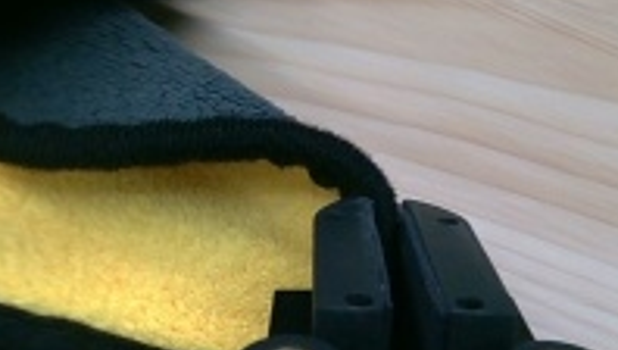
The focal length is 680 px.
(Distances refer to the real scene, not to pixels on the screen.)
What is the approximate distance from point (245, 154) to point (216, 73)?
2.5cm

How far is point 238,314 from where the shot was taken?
100 millimetres

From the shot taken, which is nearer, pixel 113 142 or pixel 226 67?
pixel 113 142

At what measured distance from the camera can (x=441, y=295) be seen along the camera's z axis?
0.251 feet

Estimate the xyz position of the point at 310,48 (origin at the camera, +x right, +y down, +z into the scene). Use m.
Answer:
(0.001, -0.029, 0.161)

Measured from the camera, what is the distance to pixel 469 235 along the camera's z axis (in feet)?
0.30

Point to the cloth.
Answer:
(60,173)

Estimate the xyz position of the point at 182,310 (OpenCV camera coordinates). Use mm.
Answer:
(-19, 20, 100)

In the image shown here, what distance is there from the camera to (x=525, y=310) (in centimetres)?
12.2

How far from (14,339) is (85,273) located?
1.4 cm

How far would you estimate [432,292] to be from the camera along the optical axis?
7.8 cm

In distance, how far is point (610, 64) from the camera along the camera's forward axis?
163mm

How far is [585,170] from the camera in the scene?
14.3 cm

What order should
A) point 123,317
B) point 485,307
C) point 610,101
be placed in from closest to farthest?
1. point 485,307
2. point 123,317
3. point 610,101

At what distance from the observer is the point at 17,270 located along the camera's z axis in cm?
10.2

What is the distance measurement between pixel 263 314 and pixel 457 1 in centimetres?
10.7

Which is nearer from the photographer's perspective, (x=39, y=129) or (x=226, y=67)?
(x=39, y=129)

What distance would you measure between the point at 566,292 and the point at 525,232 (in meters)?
0.01
